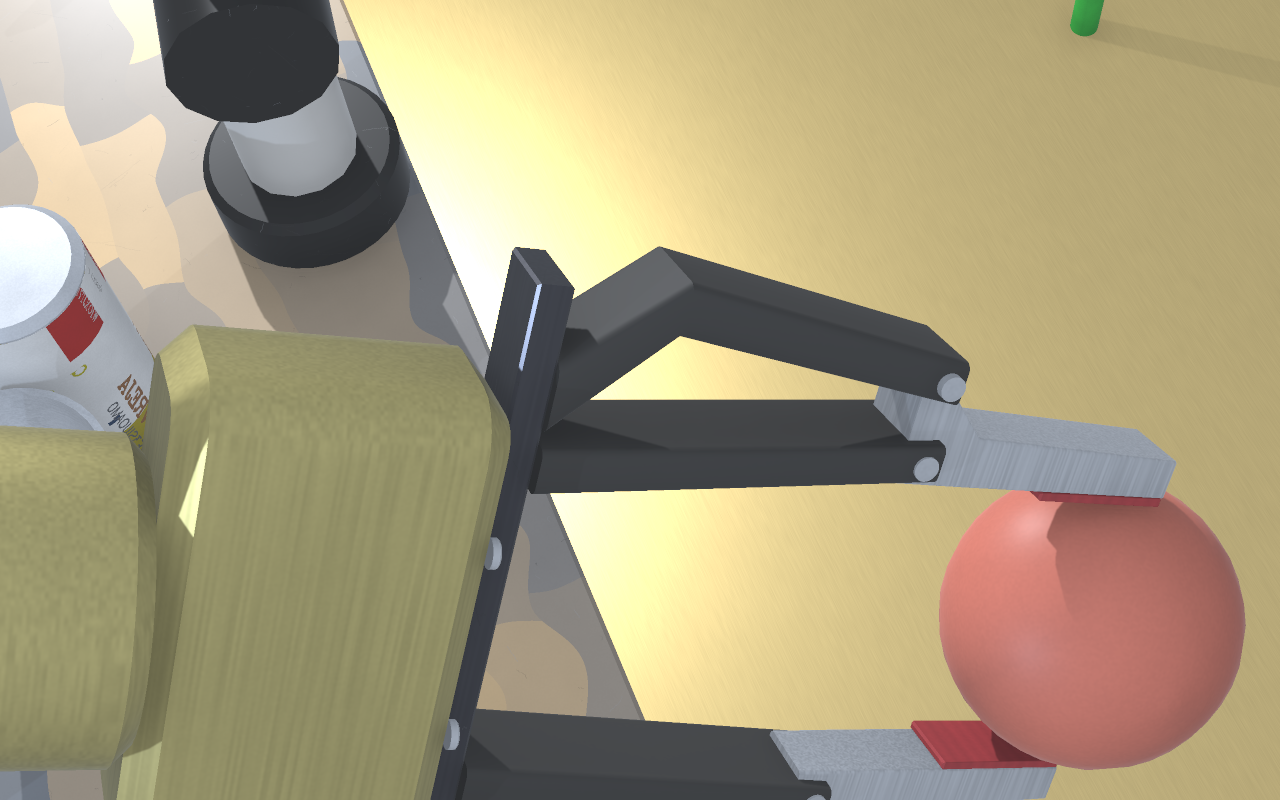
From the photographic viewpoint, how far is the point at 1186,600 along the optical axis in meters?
0.319

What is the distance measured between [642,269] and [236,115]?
50.8cm

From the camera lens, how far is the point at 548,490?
278 mm

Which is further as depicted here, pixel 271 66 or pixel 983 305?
pixel 983 305

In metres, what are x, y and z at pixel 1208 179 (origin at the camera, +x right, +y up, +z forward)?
(0.551, 0.214, 1.740)

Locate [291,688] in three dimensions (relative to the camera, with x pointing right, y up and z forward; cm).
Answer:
(-5.3, -4.4, 27.2)

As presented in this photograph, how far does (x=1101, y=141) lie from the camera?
1.770 m

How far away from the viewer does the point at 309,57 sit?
73.2cm

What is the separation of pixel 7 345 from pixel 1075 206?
1243mm

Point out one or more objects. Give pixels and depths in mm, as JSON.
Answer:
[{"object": "ball", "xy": [1091, 627], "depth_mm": 317}]

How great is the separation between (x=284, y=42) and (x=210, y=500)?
501 millimetres

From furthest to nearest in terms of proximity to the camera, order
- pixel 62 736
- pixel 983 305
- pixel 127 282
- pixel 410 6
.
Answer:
pixel 410 6
pixel 983 305
pixel 127 282
pixel 62 736

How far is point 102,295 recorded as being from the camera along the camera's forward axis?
2.403ft

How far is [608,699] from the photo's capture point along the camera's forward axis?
0.736 meters

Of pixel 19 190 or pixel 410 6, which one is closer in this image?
pixel 19 190

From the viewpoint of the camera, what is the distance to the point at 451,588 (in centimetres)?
27.3

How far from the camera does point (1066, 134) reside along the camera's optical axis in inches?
69.96

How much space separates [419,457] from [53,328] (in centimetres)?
48.8
